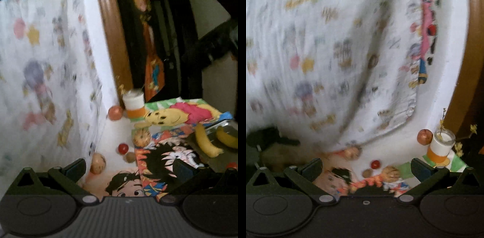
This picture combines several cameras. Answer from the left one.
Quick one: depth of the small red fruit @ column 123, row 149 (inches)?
14.4 in.
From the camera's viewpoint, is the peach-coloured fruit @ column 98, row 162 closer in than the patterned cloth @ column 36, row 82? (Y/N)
N.
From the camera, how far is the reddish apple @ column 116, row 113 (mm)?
565 mm.
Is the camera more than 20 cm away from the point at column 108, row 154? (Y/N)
Y.
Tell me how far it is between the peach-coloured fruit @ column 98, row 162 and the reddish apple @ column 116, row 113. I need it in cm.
29.1 cm.
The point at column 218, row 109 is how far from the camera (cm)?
123.3 cm.
